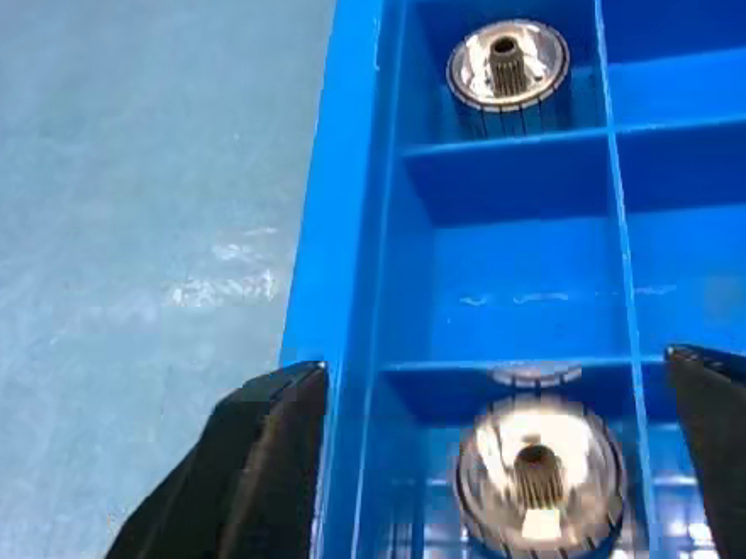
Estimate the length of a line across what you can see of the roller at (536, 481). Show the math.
True size: about 3.6 cm
Opposite edges: (454, 493), (624, 469)
Size in the image = sqrt((624 - 454)^2 + (493 - 469)^2) = 172 px
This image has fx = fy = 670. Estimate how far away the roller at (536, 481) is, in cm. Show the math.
Distance from the camera = focal length * true size / size in the image = 670 * 3.6 / 172 = 14.0 cm
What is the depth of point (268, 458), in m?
0.077
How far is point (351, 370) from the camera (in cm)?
13.6
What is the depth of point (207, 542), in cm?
6.4
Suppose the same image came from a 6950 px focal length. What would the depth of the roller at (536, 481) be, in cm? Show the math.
Distance from the camera = focal length * true size / size in the image = 6950 * 3.6 / 172 = 145.5 cm
